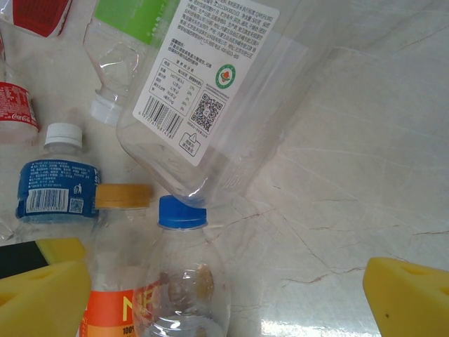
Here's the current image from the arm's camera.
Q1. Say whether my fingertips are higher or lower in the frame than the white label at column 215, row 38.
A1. lower

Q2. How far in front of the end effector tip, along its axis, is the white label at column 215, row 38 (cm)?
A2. 9.0 cm

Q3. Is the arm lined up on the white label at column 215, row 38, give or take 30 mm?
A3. no

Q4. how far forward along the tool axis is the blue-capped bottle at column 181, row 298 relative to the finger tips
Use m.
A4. 0.055 m

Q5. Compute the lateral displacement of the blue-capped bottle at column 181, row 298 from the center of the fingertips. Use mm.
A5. left by 28 mm

